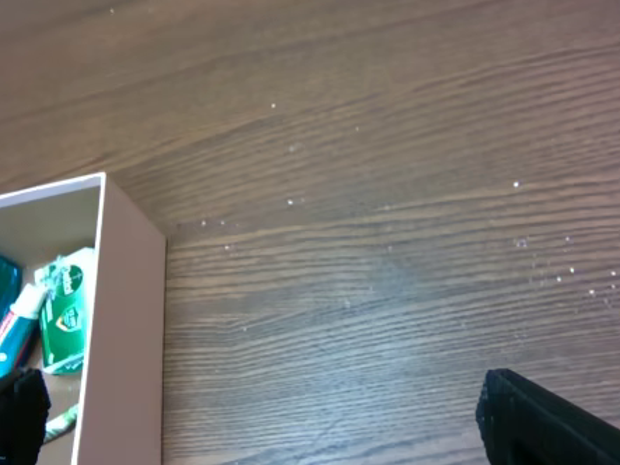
Question: Report the depth value at the point at (111,167). In m, please. No need to be exact. Digits only.
Answer: 0.43

Question: Work out whether the point at (238,188) or the point at (72,35) is the more distant one.
Answer: point at (72,35)

Question: how far away is the point at (563,286) from the camera in this shot
In m, please. No need to be exact. Digits only.
Answer: 0.32

